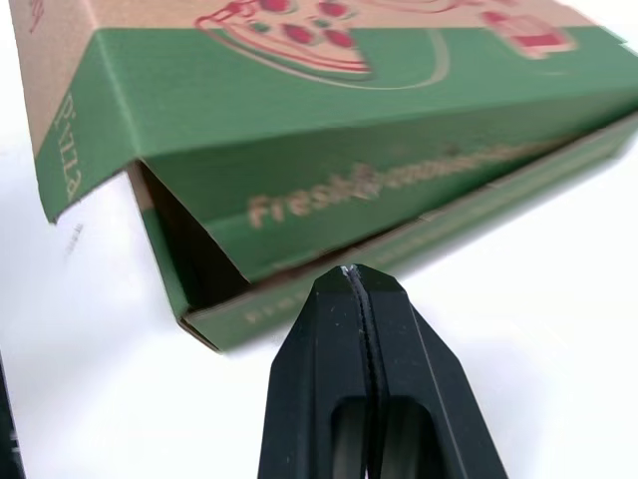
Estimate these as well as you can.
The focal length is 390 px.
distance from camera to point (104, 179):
7 cm
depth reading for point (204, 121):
8 cm
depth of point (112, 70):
8 cm
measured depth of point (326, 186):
11 cm
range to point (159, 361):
16 cm
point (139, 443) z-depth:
15 cm
